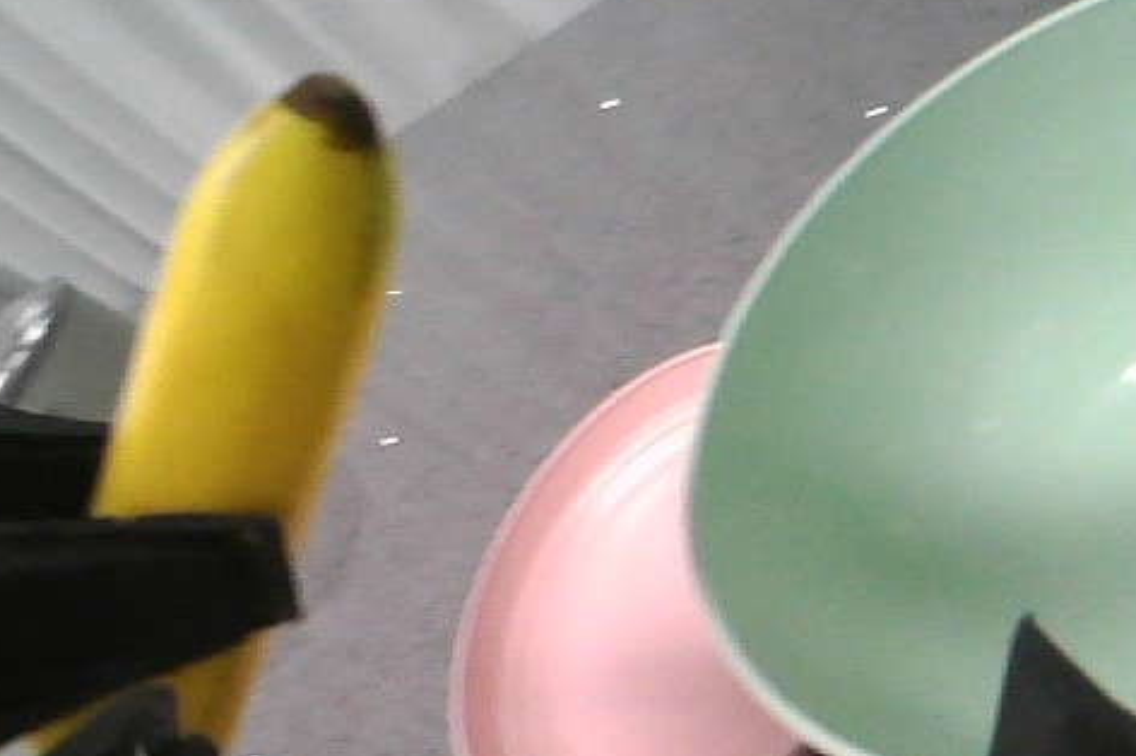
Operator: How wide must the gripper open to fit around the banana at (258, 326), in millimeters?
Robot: Roughly 33 mm
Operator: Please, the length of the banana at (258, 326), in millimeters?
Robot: Roughly 71 mm
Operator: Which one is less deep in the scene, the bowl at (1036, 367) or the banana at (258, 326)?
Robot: The banana
